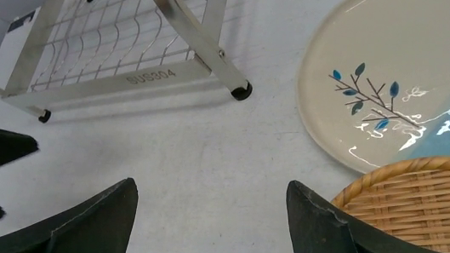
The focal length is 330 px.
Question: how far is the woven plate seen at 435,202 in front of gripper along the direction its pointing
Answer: Around 3.3 cm forward.

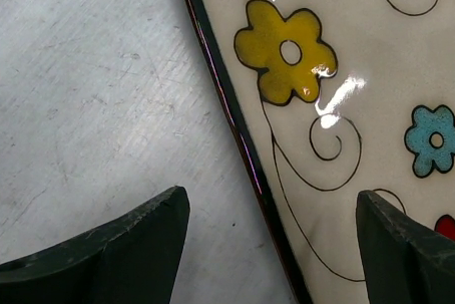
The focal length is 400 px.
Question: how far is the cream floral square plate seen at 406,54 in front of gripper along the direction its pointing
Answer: Around 8.0 cm forward.

